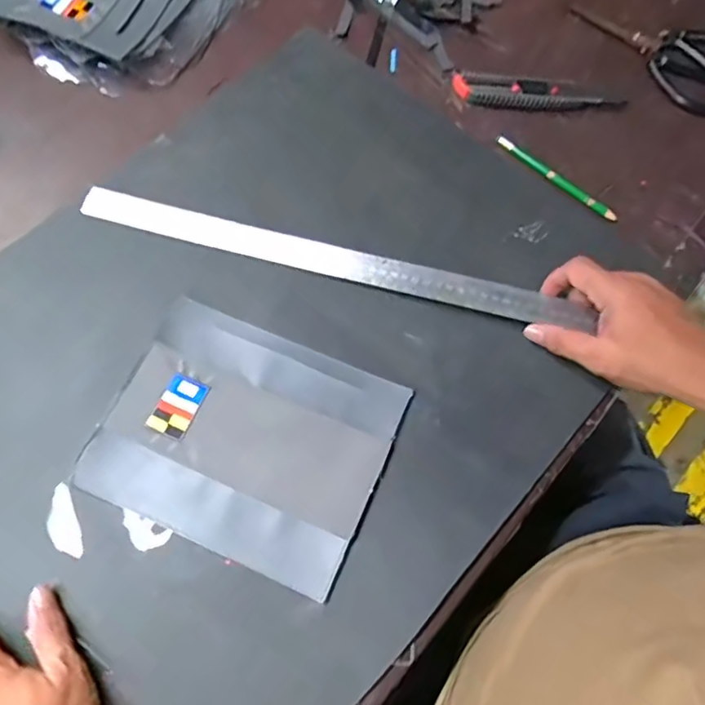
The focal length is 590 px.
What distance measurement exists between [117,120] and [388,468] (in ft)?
1.468

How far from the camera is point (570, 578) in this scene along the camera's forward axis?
0.383 metres

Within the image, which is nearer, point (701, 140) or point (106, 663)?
point (106, 663)

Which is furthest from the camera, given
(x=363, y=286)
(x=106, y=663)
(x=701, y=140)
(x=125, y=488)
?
(x=701, y=140)

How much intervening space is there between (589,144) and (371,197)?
0.226 m

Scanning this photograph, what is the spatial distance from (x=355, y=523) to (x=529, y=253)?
0.292 metres

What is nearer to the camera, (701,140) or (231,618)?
(231,618)

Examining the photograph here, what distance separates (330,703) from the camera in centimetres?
39.6

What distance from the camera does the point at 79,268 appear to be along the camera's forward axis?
1.719 ft

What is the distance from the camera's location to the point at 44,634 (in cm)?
39.5

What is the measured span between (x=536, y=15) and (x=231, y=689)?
72.5 cm

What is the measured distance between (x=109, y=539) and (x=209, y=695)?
0.433 ft

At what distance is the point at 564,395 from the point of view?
47.9cm

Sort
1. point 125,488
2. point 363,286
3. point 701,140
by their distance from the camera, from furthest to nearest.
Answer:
point 701,140 → point 363,286 → point 125,488

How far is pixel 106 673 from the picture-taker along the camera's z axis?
40.4cm

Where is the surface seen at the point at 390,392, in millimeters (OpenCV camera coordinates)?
(31, 33, 478)

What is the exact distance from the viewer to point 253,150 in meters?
0.586

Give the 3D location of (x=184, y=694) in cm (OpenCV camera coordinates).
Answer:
(-11.3, 23.0, 39.3)

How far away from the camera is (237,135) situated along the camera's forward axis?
59.2cm

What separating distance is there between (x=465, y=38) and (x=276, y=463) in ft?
1.691

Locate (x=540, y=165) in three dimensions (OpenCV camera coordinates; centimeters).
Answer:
(18.2, -18.1, 56.7)

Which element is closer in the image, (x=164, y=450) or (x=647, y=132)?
(x=164, y=450)

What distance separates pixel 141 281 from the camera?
0.519 metres
